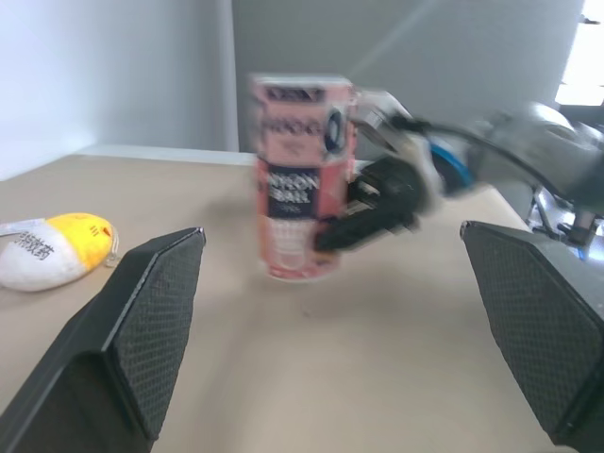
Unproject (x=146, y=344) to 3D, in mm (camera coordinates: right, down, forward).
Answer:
(-28, 21, 66)

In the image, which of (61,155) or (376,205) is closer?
(376,205)

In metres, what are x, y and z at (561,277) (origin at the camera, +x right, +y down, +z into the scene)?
(0.046, 0.009, 0.065)

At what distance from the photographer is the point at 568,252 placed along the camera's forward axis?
7.1 centimetres

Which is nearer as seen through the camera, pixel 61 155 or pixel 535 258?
pixel 535 258

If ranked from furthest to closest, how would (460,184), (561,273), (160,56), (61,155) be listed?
1. (160,56)
2. (61,155)
3. (460,184)
4. (561,273)

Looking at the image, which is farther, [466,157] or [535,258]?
[466,157]

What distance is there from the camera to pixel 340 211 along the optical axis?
309 mm

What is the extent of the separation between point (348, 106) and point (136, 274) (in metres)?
0.227

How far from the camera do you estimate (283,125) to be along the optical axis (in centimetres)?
25.9

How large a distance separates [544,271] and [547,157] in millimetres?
295

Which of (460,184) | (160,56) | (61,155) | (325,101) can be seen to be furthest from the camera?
(160,56)

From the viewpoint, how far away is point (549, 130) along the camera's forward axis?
308 mm

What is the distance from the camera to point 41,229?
31.9cm

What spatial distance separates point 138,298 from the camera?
0.209ft

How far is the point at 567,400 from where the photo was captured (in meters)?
0.061

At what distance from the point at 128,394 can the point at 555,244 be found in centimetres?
8.4

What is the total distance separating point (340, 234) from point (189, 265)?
0.219 metres

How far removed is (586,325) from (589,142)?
1.056ft

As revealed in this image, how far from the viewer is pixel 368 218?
30.0 centimetres

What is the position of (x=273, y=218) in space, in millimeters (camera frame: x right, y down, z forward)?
(-24, -6, 296)

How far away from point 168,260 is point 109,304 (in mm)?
16

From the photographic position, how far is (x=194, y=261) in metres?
0.091
